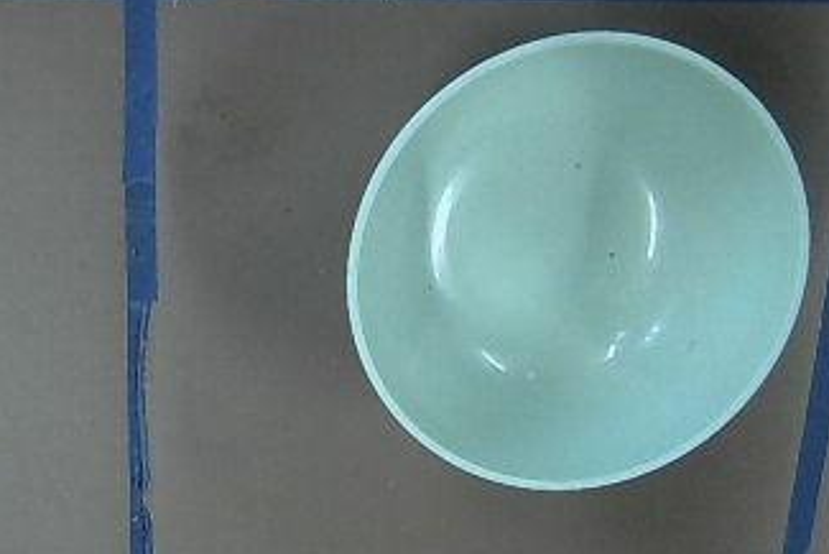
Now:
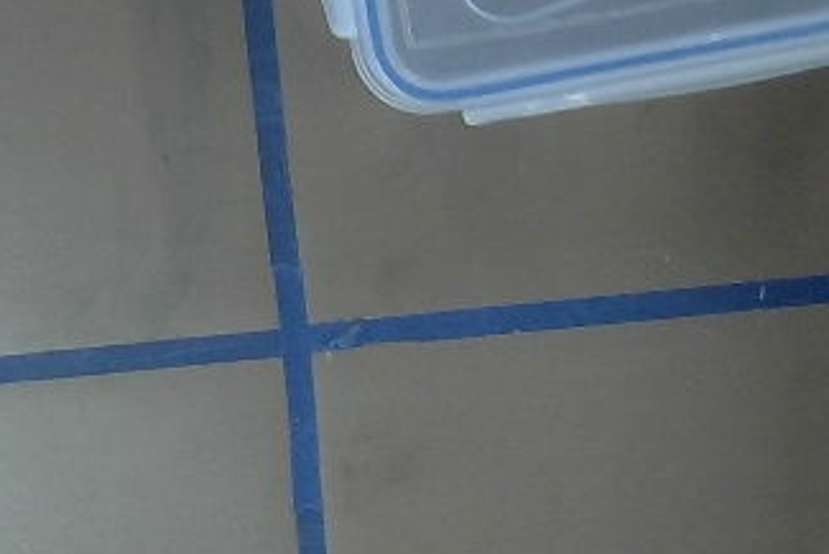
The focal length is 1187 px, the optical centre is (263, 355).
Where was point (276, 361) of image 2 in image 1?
[116, 1]
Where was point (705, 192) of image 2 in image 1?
out of view
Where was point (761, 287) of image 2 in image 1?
out of view
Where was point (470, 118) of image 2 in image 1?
out of view
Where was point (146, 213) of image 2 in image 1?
out of view
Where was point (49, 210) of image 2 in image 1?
out of view
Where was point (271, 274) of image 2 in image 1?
out of view
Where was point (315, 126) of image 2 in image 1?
out of view
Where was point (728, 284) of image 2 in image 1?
out of view
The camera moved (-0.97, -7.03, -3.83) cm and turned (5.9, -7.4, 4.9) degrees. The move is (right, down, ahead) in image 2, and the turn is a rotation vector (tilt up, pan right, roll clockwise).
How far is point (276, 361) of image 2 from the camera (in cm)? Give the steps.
In image 1: (116, 1)
Lens distortion: small
Corrected for the turn = (116, 1) rotated by (-5.9, 7.4, -4.9) degrees = (248, 140)
Parallax in y = 140 - 361 = -221 px
Pixels from centre = 140 - 355 = -215 px
Depth = (focal length * move down - pixels from centre * move ahead) / parallax = (1187 * (-7.03) - (-215) * (-3.83)) / (-221) = (-8344.61 - 823.45) / (-221) = -9168.06 / (-221) = 41.5 cm
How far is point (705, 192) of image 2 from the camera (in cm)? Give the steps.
In image 1: out of view, so can't triangulate
Depth ≈ 39.8 cm
